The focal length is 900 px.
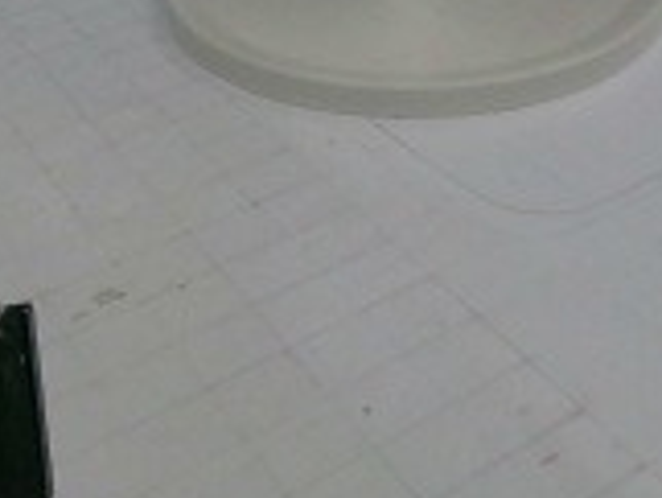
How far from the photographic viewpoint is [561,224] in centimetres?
26.8

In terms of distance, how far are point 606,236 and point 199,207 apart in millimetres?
123

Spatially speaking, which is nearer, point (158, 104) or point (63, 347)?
point (63, 347)

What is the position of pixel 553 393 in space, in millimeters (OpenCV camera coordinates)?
(55, 36, 220)

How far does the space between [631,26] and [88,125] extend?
0.652ft

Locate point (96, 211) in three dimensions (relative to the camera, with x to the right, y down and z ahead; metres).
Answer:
(-0.073, -0.011, 0.280)

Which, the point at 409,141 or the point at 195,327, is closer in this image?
the point at 195,327

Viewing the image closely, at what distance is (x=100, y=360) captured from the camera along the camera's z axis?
0.234 metres

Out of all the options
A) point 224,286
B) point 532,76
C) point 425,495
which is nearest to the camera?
point 425,495

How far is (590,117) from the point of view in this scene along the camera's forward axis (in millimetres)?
309

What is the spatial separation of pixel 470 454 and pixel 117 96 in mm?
195

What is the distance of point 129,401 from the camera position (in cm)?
22.3

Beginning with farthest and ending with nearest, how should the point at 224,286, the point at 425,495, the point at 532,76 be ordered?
the point at 532,76 → the point at 224,286 → the point at 425,495

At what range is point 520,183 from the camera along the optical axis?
0.284 m

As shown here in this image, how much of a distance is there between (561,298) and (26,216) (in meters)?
0.163

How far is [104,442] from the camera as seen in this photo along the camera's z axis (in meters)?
0.213

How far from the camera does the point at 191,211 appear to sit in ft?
0.914

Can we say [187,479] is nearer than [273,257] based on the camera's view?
Yes

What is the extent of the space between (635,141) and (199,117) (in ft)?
0.484

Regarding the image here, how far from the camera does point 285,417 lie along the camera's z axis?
0.713ft

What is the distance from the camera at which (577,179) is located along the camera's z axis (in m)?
0.284

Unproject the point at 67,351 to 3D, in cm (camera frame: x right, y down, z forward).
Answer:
(-7.0, 2.8, 23.6)
